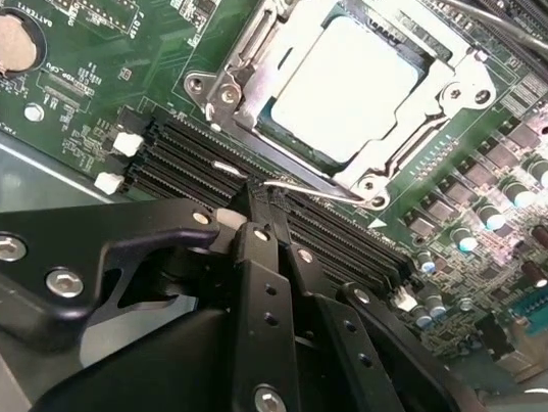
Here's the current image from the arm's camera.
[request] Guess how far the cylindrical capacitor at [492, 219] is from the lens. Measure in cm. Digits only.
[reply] 17.3
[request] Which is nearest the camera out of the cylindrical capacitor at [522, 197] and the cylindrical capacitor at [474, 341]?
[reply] cylindrical capacitor at [522, 197]
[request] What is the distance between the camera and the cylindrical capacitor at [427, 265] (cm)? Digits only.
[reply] 19.0
